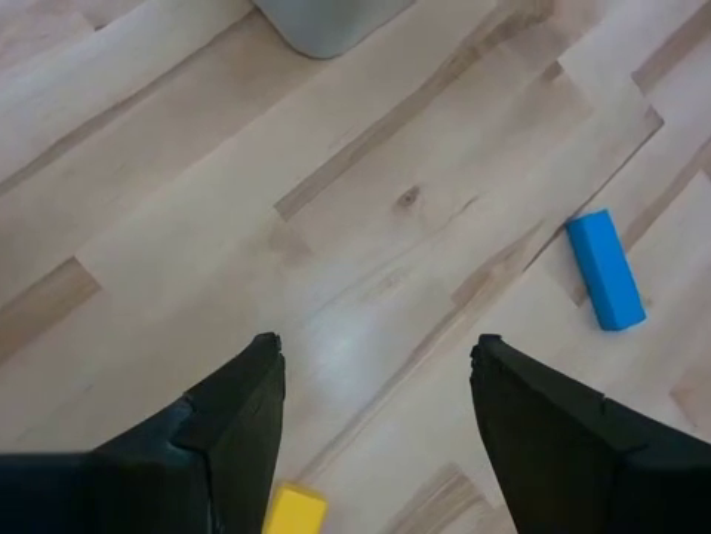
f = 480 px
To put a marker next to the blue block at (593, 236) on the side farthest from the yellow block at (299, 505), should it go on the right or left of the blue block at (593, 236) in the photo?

right

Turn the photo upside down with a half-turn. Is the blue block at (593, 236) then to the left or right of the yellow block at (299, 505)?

left

